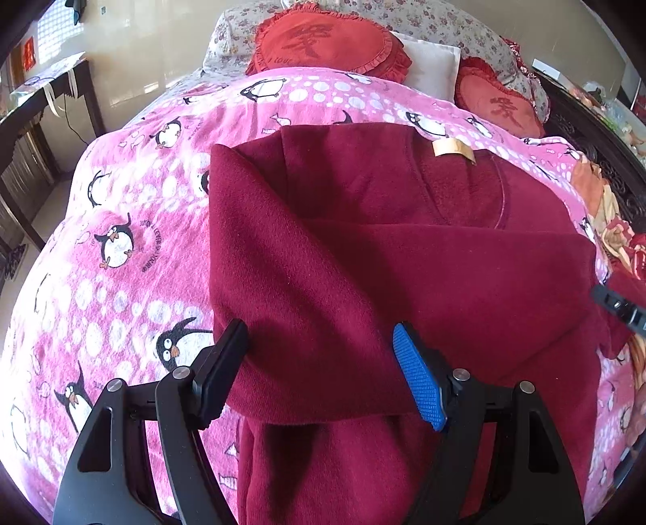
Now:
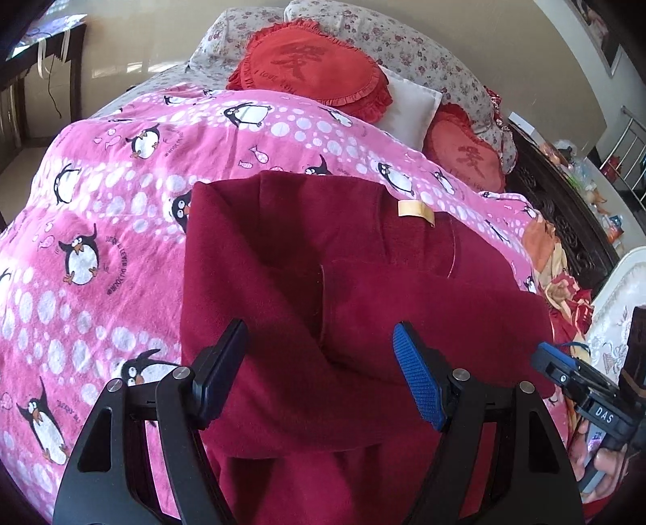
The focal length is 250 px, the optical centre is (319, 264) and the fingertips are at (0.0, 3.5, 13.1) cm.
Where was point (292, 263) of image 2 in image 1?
[328, 211]
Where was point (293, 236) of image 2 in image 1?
[325, 185]
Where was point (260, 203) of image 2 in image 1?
[285, 157]
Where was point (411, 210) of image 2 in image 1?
[447, 148]
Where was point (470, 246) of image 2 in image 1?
[519, 184]
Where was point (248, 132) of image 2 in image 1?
[266, 104]
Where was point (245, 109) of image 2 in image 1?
[261, 85]
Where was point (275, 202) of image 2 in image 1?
[301, 155]
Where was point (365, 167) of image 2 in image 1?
[392, 117]
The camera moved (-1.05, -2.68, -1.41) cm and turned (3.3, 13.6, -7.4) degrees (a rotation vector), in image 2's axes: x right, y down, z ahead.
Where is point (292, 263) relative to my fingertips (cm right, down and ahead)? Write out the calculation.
In image 1: (328, 211)
Lens distortion: small
Without the rotation = (328, 211) rotated by (-3.3, -13.6, 7.4) degrees = (274, 223)
Parallax in y = 223 - 263 = -40 px
Pixels from centre = 223 - 264 = -41 px
Depth = (focal length · move down - pixels from centre · move ahead) / parallax = (250 · (-2.68) - (-41) · (-1.41)) / (-40) = (-670 - 57.81) / (-40) = -727.81 / (-40) = 18.2 cm
Right of the camera = (x - centre x) · depth / focal length = (292 - 319) · 18.2 / 250 = -2.0 cm
Down from the camera = (y - centre y) · depth / focal length = (263 - 264) · 18.2 / 250 = -0.1 cm
From the fingertips = (right, down, depth) - fingertips = (-2.0, -0.1, 18.2) - (0.0, 3.5, 13.1) = (-2.0, -3.6, 5.1) cm
Would closing now pinch that exact spot? no
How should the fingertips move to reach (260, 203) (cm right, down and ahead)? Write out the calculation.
In image 1: (285, 157)
Lens distortion: too large to triangulate
Depth by eye ≈ 17.2 cm
Right of the camera ≈ -4.2 cm
Down from the camera ≈ -4.4 cm
From the fingertips = (right, down, depth) - fingertips = (-4.2, -4.4, 17.2) - (0.0, 3.5, 13.1) = (-4.2, -7.9, 4.1) cm
Would closing now pinch that exact spot? no
